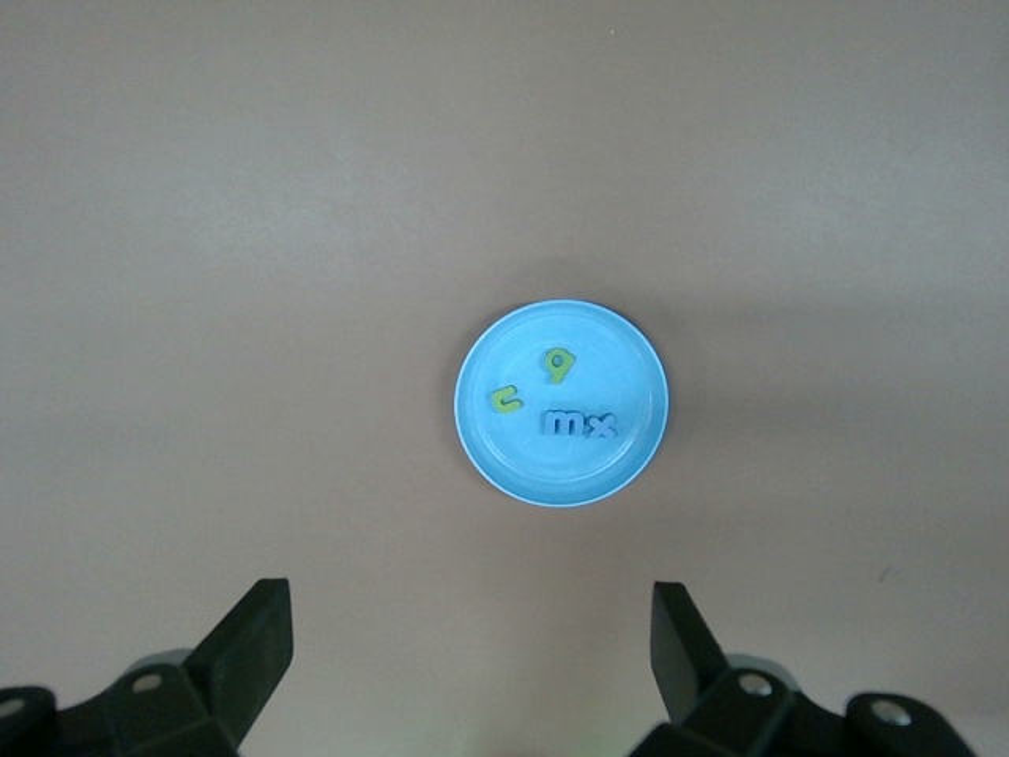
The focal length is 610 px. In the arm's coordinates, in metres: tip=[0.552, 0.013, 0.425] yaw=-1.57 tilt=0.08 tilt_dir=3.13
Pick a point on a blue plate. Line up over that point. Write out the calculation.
Blue plate: pixel (562, 390)
Where the gripper would land: (499, 374)
Offset right in the picture ≈ 0.060 m
Offset up in the picture ≈ -0.017 m
Picture right, in the arm's axes = (cos(yaw), sin(yaw)) = (cos(-1.57), sin(-1.57)) = (0.001, -1.000)
Picture up, in the arm's axes = (-sin(yaw), cos(yaw)) = (1.000, 0.001)
Move = offset right * picture right + offset up * picture up = 0.060 * (0.001, -1.000) + (-0.017) * (1.000, 0.001) = (-0.017, -0.060) m
Target = tip + move = (0.552, 0.013) + (-0.017, -0.060) = (0.535, -0.047) m
Distance to move = sqrt((-0.017)^2 + (-0.060)^2) = 0.062 m
Lined up to begin with (within 0.02 m)? 0.062 >= 0.02, so no
